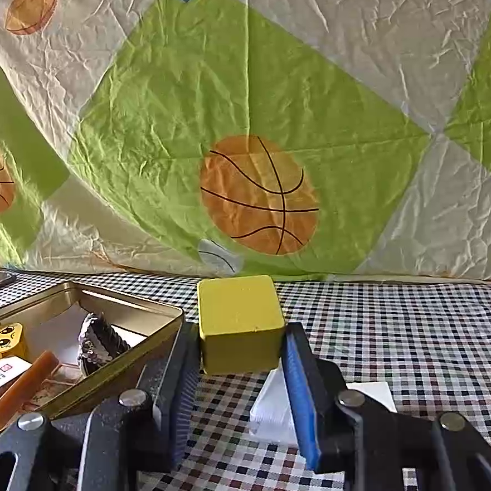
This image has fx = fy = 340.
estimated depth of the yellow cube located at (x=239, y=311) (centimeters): 11.8
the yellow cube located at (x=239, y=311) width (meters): 0.029
